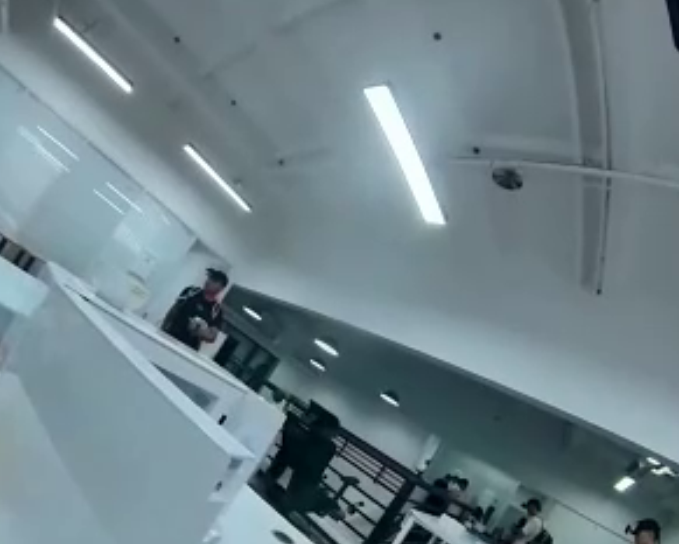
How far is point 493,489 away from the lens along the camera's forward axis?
426.0 cm

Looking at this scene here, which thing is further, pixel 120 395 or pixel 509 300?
pixel 509 300

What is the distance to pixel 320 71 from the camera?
3.55m

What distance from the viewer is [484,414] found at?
485.4 cm

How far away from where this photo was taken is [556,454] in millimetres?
4197

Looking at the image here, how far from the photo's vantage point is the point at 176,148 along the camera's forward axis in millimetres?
5349

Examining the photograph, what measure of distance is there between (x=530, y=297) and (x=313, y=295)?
8.930 ft

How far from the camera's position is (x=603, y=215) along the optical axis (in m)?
2.44

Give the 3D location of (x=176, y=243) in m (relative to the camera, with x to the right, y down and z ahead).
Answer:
(-2.566, -0.532, 5.462)

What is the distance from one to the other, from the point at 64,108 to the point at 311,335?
16.204 feet

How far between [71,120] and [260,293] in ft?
12.12

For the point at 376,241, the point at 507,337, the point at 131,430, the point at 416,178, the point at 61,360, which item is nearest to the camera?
the point at 131,430

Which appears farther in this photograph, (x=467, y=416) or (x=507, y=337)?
(x=467, y=416)

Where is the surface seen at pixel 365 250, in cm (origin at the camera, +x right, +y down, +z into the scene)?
(34.0, -28.6, 482.1)

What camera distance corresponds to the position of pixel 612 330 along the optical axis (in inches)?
111.33

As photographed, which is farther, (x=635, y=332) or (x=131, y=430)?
(x=635, y=332)

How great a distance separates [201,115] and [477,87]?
385.5 cm

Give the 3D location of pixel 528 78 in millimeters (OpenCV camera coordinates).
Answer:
(1299, -1438, 2354)

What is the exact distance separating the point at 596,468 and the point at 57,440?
5.94m

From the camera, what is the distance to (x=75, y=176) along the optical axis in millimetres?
4338

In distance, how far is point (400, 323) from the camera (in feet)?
13.06

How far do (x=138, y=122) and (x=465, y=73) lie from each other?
4.50m

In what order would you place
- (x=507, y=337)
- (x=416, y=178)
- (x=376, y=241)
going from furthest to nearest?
(x=376, y=241)
(x=507, y=337)
(x=416, y=178)
